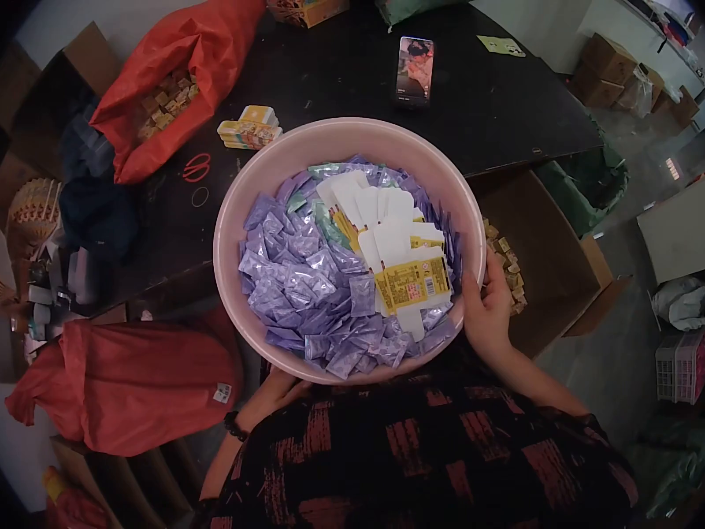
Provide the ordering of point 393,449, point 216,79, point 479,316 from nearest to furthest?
point 393,449, point 479,316, point 216,79

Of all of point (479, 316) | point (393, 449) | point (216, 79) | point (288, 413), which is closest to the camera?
point (393, 449)

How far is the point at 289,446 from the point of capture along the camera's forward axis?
0.646 ft

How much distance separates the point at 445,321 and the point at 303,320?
186 millimetres

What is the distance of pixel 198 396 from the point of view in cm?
68.4

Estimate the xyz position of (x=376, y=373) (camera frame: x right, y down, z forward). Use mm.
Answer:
(29, 136, 318)

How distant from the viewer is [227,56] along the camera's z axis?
1.616 ft

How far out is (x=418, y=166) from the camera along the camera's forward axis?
14.51 inches

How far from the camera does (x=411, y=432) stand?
18.6 centimetres

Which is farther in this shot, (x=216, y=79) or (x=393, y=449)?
(x=216, y=79)

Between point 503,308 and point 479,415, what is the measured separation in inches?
5.90

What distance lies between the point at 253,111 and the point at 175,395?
0.81 meters

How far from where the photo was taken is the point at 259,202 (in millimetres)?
369

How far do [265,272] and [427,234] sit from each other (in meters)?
0.22

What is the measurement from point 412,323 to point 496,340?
0.363ft

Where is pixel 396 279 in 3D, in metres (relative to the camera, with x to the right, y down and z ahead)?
(0.054, 0.018, 0.331)

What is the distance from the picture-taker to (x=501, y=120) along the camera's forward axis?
0.49 metres

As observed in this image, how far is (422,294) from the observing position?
12.96 inches

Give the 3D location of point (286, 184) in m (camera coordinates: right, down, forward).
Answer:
(-0.102, -0.122, 0.395)

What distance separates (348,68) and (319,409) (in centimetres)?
69.0

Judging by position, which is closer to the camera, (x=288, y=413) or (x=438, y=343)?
(x=288, y=413)

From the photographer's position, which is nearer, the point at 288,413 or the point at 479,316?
the point at 288,413

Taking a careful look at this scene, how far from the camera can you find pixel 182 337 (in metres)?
0.70
